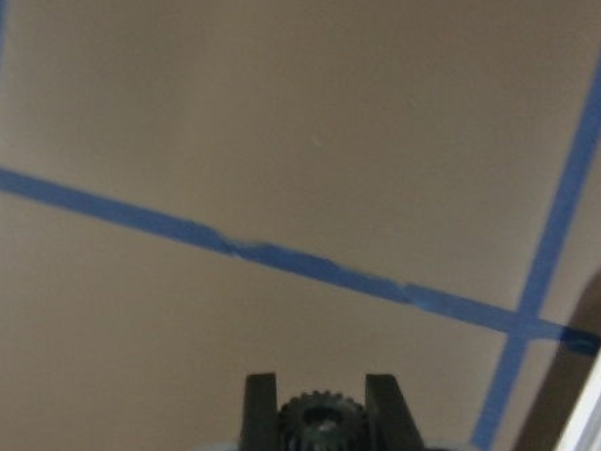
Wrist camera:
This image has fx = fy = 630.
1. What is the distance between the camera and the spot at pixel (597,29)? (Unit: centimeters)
24.2
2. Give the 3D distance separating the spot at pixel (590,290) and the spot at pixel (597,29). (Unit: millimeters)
106
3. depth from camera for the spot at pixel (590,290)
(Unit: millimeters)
270
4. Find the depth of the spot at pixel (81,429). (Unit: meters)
0.292
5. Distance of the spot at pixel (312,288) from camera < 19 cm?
No
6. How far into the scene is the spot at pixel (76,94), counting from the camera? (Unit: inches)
9.9
